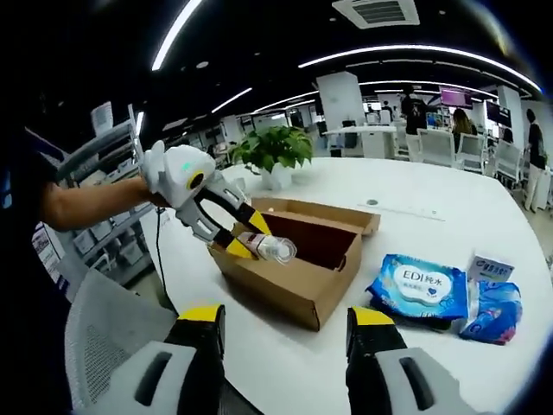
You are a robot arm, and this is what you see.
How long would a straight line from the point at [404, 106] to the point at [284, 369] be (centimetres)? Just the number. 296.7
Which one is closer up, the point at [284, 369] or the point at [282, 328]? point at [284, 369]
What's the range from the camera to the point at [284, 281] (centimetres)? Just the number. 35.9
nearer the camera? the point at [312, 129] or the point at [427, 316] point at [427, 316]
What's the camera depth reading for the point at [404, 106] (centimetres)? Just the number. 178.5
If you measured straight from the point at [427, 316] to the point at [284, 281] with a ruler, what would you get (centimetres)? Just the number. 27.4
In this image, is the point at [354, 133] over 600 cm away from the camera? no
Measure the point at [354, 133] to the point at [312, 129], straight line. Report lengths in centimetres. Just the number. 156.7
